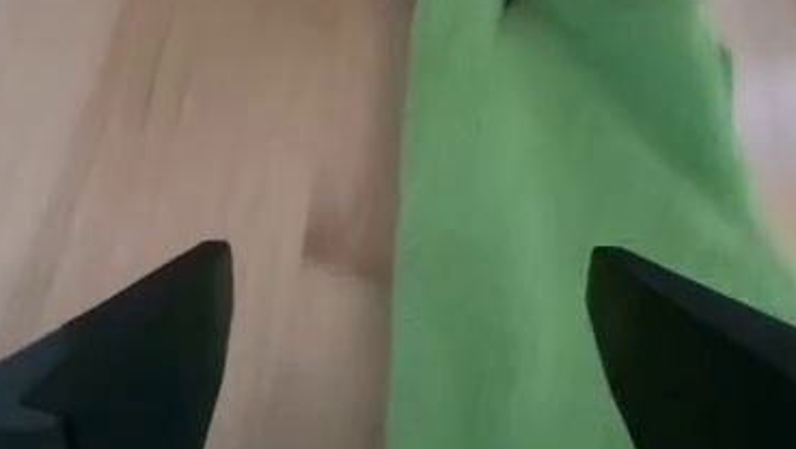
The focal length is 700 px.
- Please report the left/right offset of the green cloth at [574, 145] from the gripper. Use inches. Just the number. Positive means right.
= 1.9
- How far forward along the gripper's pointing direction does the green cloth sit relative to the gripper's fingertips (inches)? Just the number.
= 2.9
